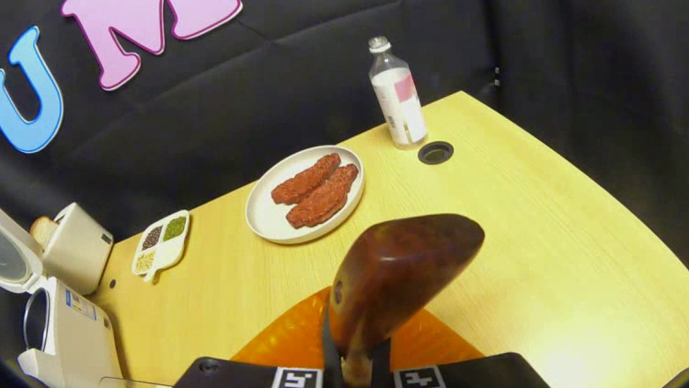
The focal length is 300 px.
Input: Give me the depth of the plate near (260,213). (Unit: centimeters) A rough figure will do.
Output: Approx. 48 centimeters.
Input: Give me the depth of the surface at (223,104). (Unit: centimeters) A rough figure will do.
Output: Approx. 57 centimeters.
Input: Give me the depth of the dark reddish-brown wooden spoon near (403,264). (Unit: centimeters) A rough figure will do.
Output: Approx. 7 centimeters.
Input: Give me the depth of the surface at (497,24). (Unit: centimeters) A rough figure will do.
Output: Approx. 58 centimeters.
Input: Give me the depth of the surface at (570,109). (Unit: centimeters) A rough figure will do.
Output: Approx. 57 centimeters.
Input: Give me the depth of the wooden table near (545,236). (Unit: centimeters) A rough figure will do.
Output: Approx. 27 centimeters.
